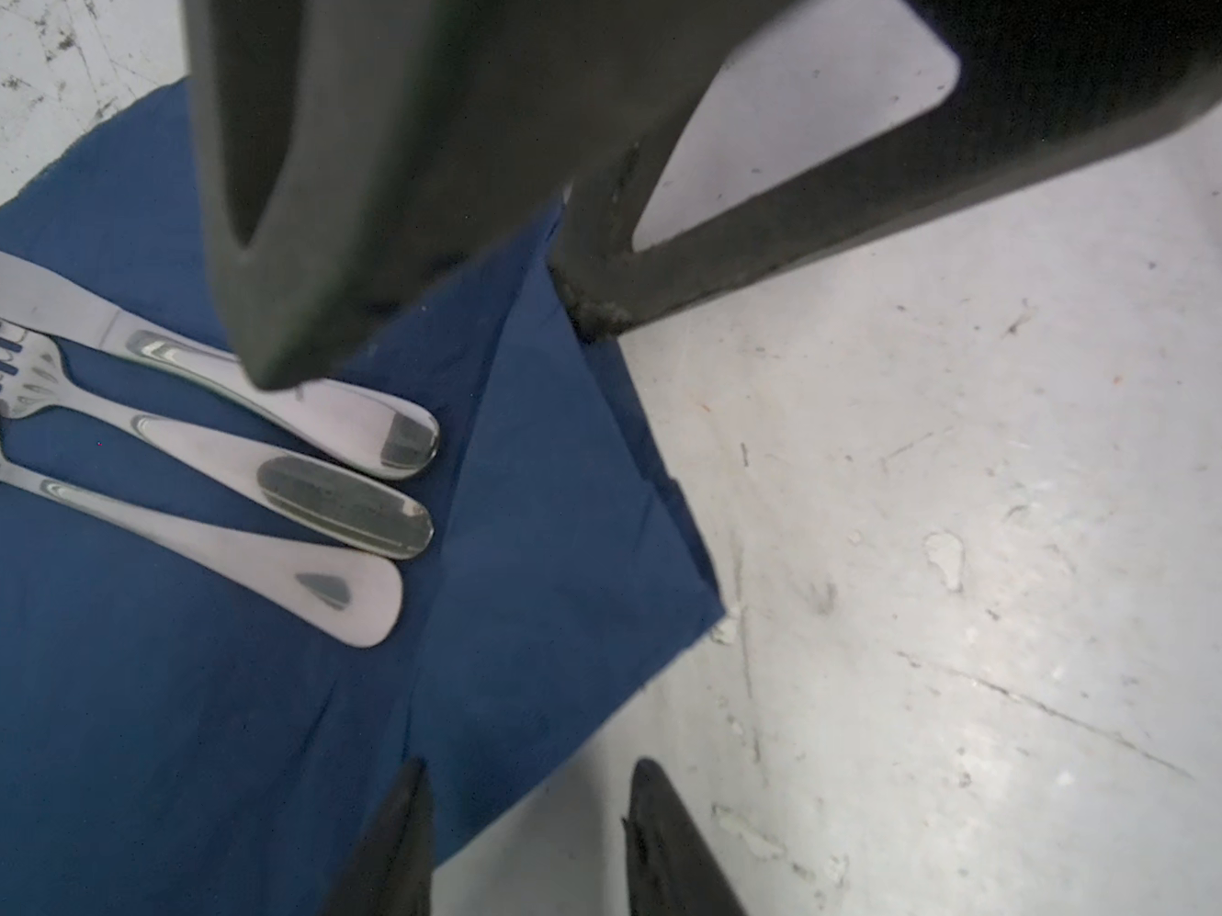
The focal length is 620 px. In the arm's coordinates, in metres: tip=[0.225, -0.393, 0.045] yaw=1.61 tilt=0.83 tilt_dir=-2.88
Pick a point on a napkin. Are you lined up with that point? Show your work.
Napkin: at (98, 762)
Spot straight below the gripper: (560, 780)
Offset right in the picture ≈ -0.099 m
Offset up in the picture ≈ 0.002 m
Picture right, in the arm's axes = (cos(yaw), sin(yaw)) = (cos(1.61), sin(1.61)) = (-0.039, 0.999)
Picture up, in the arm's axes = (-sin(yaw), cos(yaw)) = (-0.999, -0.039)
Move = offset right · picture right + offset up · picture up = -0.099 · (-0.039, 0.999) + 0.002 · (-0.999, -0.039) = (0.002, -0.099) m
Goal = tip + move = (0.225, -0.393) + (0.002, -0.099) = (0.227, -0.492) m
Length of the move = √(0.002² + (-0.099)²) = 0.099 m
Lined up (within 0.02 m)? 0.099 ≥ 0.02, so no
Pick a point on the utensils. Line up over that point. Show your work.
Utensils: at (176, 443)
Spot straight below the gripper: (560, 780)
Offset right in the picture ≈ -0.088 m
Offset up in the picture ≈ 0.065 m
Picture right, in the arm's axes = (cos(yaw), sin(yaw)) = (cos(1.61), sin(1.61)) = (-0.039, 0.999)
Picture up, in the arm's axes = (-sin(yaw), cos(yaw)) = (-0.999, -0.039)
Move = offset right · picture right + offset up · picture up = -0.088 · (-0.039, 0.999) + 0.065 · (-0.999, -0.039) = (-0.062, -0.090) m
Goal = tip + move = (0.225, -0.393) + (-0.062, -0.090) = (0.163, -0.483) m
Length of the move = √((-0.062)² + (-0.090)²) = 0.109 m
Lined up before the move (within 0.02 m)? 0.109 ≥ 0.02, so no
